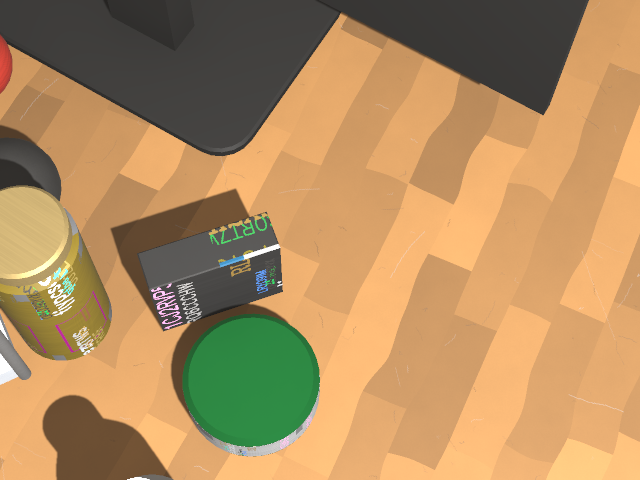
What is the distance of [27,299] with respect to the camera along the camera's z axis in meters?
0.664

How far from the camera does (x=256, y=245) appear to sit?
0.724 metres

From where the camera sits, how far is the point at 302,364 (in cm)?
73.9

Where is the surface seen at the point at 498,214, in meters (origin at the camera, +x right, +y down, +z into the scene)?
(0.122, -0.017, 0.818)

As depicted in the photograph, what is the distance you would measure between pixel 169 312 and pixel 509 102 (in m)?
0.288

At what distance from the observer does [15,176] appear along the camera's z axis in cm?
75.5

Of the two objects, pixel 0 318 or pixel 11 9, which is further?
pixel 11 9

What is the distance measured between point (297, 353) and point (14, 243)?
0.191 meters

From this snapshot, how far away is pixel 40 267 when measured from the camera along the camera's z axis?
0.642 metres

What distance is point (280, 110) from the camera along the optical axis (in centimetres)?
84.8

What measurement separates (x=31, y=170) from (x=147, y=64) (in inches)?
5.29

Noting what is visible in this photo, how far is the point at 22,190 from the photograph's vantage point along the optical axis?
2.164ft

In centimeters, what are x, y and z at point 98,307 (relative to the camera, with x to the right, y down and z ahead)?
(-13.7, 4.2, 73.9)

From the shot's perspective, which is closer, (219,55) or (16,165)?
(16,165)

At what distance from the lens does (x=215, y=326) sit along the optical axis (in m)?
0.751

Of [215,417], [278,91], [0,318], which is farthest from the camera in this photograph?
[278,91]

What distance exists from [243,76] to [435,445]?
0.291 meters

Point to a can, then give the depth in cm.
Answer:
(251, 384), 73.4 cm
